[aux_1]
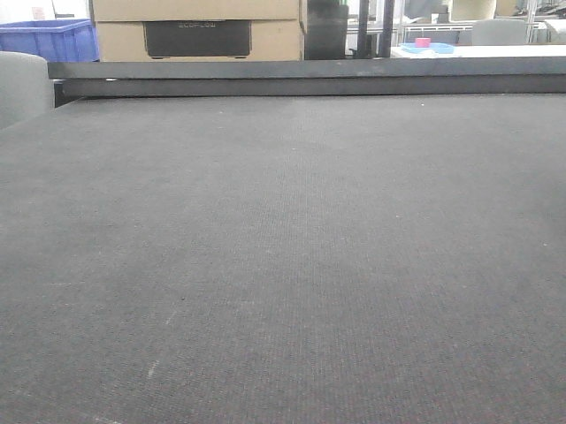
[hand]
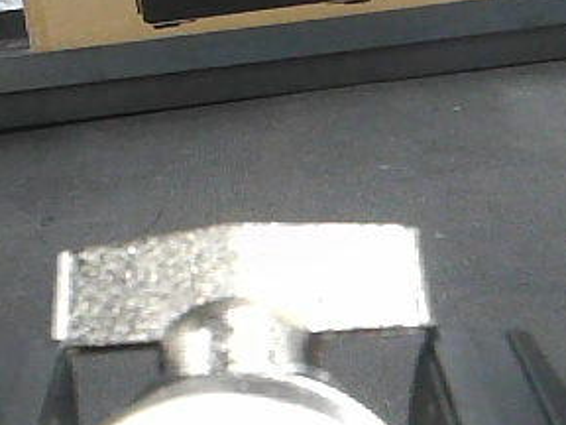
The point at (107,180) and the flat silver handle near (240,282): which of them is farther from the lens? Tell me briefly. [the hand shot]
The point at (107,180) lies farther out.
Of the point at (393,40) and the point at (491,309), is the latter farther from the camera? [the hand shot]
No
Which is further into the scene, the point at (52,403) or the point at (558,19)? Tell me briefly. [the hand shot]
The point at (558,19), by depth.
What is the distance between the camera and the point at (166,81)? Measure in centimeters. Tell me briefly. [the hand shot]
Depth: 95.8cm.
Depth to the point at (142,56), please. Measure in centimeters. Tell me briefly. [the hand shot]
About 93.4cm.
